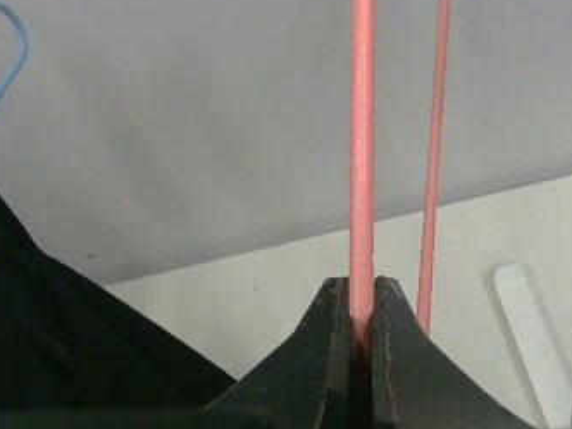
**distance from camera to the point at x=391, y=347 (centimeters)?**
10.1 centimeters.

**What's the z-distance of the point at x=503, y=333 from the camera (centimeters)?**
57.9 centimeters.

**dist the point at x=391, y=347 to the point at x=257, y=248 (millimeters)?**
619 millimeters.

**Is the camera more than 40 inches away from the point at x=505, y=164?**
No.

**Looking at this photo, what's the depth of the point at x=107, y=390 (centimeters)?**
39.2 centimeters.

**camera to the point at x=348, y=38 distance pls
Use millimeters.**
530 millimeters.

